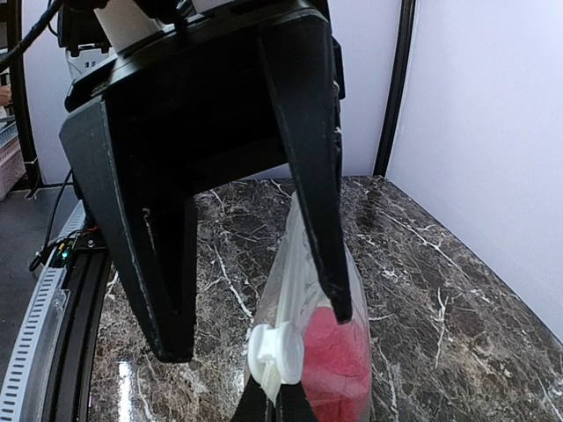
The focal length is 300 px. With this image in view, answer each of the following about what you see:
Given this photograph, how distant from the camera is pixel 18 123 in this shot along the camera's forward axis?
546mm

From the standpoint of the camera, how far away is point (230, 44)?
0.077 metres

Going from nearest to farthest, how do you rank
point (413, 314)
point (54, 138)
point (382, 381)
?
point (382, 381) < point (413, 314) < point (54, 138)

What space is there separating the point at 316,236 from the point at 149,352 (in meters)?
0.346

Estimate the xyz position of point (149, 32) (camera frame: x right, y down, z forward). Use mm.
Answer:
(-45, -65, 89)

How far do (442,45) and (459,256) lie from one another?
518mm

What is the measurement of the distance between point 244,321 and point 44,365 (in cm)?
27.5

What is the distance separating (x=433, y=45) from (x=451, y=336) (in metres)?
0.690

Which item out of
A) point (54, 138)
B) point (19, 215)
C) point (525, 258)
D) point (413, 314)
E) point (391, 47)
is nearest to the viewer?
point (413, 314)

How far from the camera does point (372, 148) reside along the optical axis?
0.892 meters

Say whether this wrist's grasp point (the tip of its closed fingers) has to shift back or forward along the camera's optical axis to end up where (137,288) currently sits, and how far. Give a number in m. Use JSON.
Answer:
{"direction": "back", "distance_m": 0.026}

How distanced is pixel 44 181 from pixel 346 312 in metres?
0.889

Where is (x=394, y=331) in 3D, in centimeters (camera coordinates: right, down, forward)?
(17.0, 16.7, 37.8)

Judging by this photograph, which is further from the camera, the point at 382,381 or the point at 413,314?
the point at 413,314

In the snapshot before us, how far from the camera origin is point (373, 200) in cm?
72.1

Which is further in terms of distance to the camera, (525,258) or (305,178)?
(525,258)

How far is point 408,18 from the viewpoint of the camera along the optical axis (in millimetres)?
676

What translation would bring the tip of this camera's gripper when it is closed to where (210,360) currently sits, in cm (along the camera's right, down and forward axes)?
(-7.5, 12.6, 23.1)

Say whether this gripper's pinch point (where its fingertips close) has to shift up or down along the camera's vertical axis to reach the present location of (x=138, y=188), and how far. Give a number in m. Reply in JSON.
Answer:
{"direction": "up", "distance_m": 0.059}

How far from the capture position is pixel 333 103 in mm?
69

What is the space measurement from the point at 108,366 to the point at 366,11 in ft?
3.062

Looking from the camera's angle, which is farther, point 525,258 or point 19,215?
point 19,215

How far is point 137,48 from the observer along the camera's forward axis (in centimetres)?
8.8

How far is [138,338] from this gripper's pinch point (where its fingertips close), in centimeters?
31.7

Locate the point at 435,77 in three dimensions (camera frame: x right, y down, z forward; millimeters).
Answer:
(417, -344, 644)

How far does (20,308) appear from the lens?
327 millimetres

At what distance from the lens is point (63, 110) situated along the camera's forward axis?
599 millimetres
